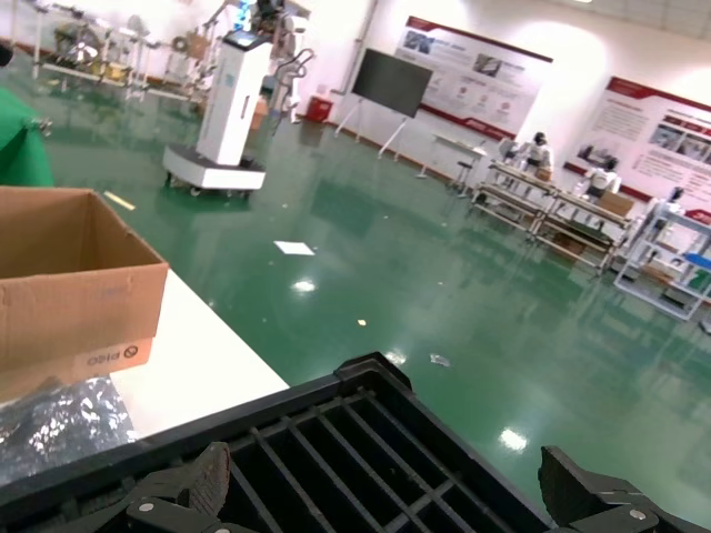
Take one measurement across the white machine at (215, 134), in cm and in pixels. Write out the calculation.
Real size: about 94.4 cm
Edge pixels: (213, 189), (220, 52)
Size in pixels = sqrt((220 - 213)^2 + (189 - 52)^2) = 137 px
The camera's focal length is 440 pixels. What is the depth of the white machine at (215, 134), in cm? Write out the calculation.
Distance from the camera = focal length * real size / size in pixels = 440 * 94.4 / 137 = 303.2 cm
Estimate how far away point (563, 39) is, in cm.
616.1
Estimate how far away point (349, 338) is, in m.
2.246
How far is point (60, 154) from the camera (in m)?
3.025
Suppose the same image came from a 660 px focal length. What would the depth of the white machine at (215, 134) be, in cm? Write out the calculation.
Distance from the camera = focal length * real size / size in pixels = 660 * 94.4 / 137 = 454.8 cm
